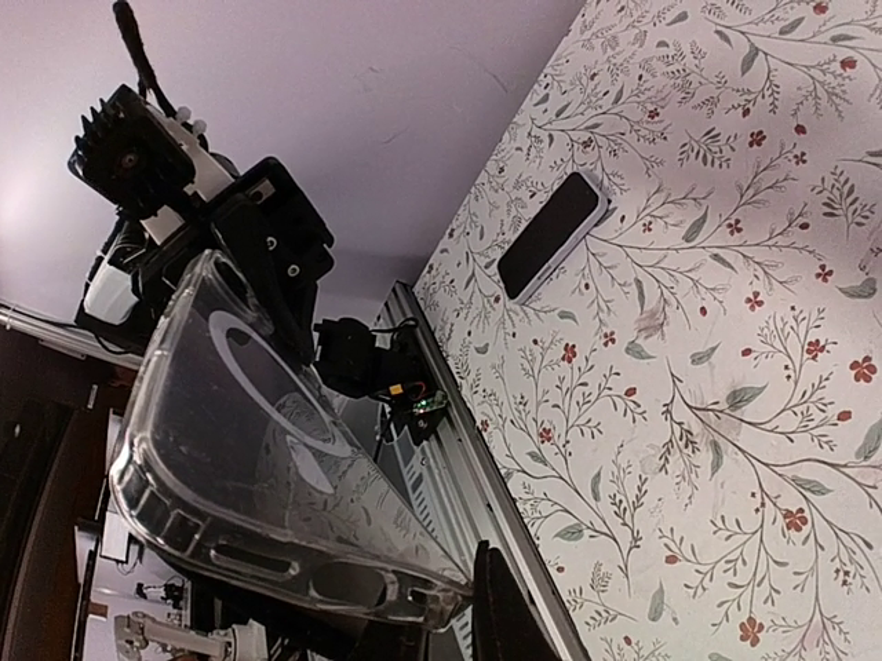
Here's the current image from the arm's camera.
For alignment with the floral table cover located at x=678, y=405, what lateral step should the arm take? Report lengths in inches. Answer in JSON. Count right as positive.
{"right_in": 6.6}
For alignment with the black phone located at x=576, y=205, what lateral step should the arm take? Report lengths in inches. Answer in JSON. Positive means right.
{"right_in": 5.2}
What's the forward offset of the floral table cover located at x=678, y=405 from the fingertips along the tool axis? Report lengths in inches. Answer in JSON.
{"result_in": 7.4}
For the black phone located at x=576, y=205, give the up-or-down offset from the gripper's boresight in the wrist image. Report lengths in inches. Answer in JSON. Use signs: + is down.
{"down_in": -0.4}
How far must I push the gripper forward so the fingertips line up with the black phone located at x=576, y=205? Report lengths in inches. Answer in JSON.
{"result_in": 15.3}
